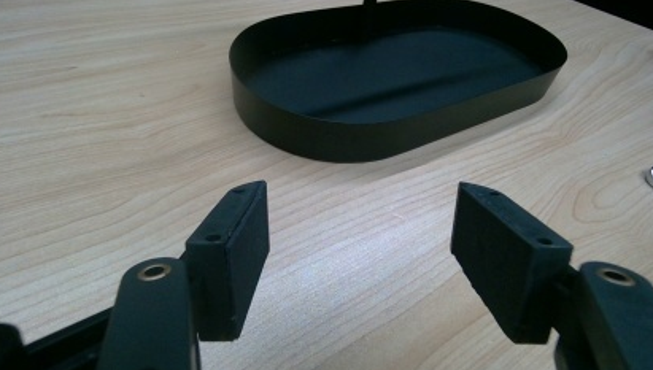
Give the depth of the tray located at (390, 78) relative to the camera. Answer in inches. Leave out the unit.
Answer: 11.3
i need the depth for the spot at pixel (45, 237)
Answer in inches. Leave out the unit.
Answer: 6.4
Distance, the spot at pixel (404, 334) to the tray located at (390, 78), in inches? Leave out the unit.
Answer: 8.2
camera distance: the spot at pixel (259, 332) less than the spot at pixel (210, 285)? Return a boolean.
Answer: False
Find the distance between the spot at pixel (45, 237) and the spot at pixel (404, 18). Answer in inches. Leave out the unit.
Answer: 13.5
